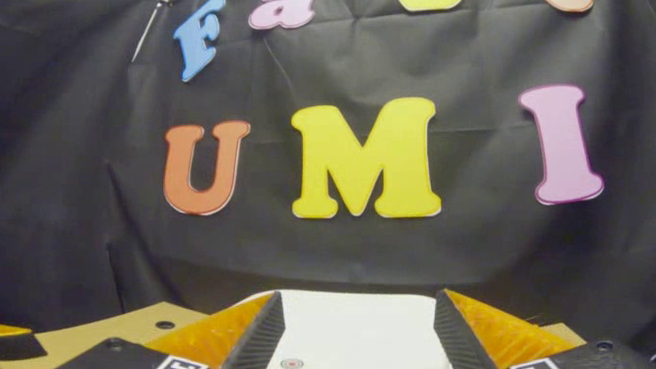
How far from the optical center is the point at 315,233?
0.74 m

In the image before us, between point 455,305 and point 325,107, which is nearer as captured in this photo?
point 455,305

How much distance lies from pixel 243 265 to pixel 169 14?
1162 mm

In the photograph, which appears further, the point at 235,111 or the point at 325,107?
the point at 235,111

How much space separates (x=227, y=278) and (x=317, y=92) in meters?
0.61

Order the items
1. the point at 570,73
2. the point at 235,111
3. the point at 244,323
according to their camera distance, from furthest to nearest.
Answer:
the point at 235,111
the point at 570,73
the point at 244,323

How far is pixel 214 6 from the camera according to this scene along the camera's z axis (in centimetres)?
93.0

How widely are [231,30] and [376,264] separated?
90.8cm

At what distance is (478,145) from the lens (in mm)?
617

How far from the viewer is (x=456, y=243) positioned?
2.022ft

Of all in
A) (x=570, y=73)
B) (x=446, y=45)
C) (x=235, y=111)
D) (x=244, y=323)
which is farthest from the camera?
(x=235, y=111)

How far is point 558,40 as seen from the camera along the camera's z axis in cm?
52.8

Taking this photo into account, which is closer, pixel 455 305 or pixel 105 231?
pixel 455 305

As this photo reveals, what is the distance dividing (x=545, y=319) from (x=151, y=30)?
5.733ft

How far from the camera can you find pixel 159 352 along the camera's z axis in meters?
0.08

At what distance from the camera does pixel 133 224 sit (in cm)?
90.6

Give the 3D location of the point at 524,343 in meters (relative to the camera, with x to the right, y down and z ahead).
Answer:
(0.069, 0.070, 0.085)

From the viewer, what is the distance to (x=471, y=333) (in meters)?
0.10

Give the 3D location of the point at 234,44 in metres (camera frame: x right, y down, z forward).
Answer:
(-0.310, -0.490, 0.870)

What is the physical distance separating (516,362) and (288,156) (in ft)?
2.42

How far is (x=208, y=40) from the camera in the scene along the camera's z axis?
36.03 inches

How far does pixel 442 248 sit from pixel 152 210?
2.795ft

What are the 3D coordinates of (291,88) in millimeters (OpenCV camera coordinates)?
(-100, -284, 783)
